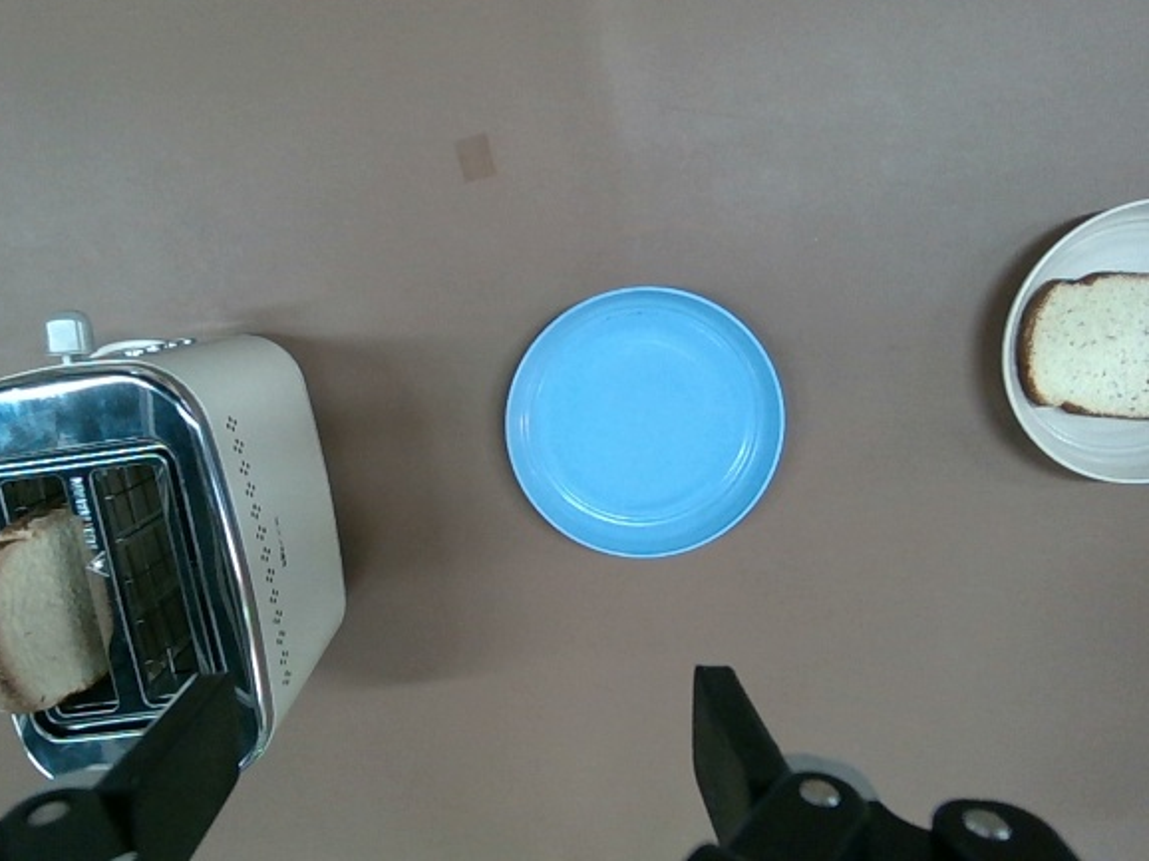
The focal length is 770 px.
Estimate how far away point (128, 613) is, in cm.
42.8
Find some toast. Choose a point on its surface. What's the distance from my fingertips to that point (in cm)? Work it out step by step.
Where the fingertips would meet: pixel (470, 683), depth ~ 16.4 cm
Toast: pixel (26, 607), depth ~ 39.7 cm
Ahead = object depth - fingertip depth = 39.7 - 16.4 = 23.3 cm
Right of the fingertips ~ -24.6 cm
Down from the fingertips ~ 5.0 cm
Distance = sqrt(ahead**2 + right**2 + down**2) = sqrt(23.3**2 + (-24.6)**2 + 5.0**2) = 34.2 cm
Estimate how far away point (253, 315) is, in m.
0.575
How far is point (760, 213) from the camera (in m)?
0.549
